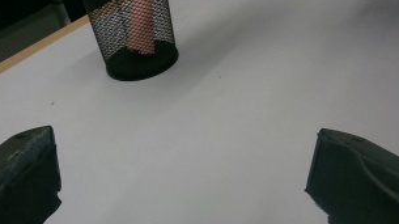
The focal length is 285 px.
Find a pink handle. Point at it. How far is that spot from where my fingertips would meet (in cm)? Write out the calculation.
Where the fingertips would meet: pixel (188, 156), depth ≈ 11.2 cm
Pink handle: pixel (143, 25), depth ≈ 27.2 cm
Forward = object depth - fingertip depth = 27.2 - 11.2 = 16.0 cm
Right of the fingertips ≈ -2.9 cm
Down from the fingertips ≈ -12.3 cm
Distance = sqrt(forward^2 + right^2 + down^2) = sqrt(16.0^2 + (-2.9)^2 + (-12.3)^2) = 20.4 cm
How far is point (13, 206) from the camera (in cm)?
7.2
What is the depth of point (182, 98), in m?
0.26
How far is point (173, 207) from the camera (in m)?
0.18
